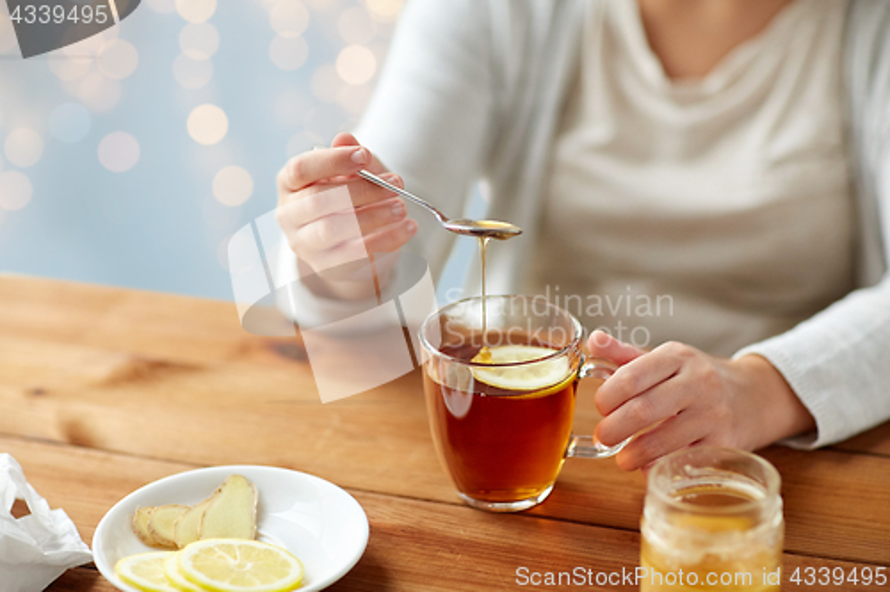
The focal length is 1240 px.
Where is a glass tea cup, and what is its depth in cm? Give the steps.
Position in the image: (506, 397)
Opposite edges: (497, 297), (515, 511)
Apparent size = √((515 − 497)² + (511 − 297)²) = 215 px
True size ≈ 12.7 cm
Depth = focal length × true size ÷ apparent size = 1240 × 12.7 ÷ 215 = 73.2 cm
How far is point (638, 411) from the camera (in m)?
0.733
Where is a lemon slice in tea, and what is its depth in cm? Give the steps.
Position in the image: (522, 372)
Opposite edges: (472, 368), (570, 370)
Apparent size = √((570 − 472)² + (370 − 368)²) = 98 px
True size ≈ 5.7 cm
Depth = focal length × true size ÷ apparent size = 1240 × 5.7 ÷ 98 = 72.1 cm
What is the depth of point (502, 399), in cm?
71.1
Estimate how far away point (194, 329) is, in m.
1.006
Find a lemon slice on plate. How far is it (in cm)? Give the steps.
Position in the image: (241, 566)
Opposite edges: (180, 560), (301, 571)
Apparent size = √((301 − 180)² + (571 − 560)²) = 121 px
True size ≈ 6.4 cm
Depth = focal length × true size ÷ apparent size = 1240 × 6.4 ÷ 121 = 65.6 cm
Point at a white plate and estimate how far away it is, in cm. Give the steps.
Position in the image: (278, 520)
Opposite edges: (107, 516), (367, 523)
Apparent size = √((367 − 107)² + (523 − 516)²) = 260 px
True size ≈ 15.2 cm
Depth = focal length × true size ÷ apparent size = 1240 × 15.2 ÷ 260 = 72.5 cm
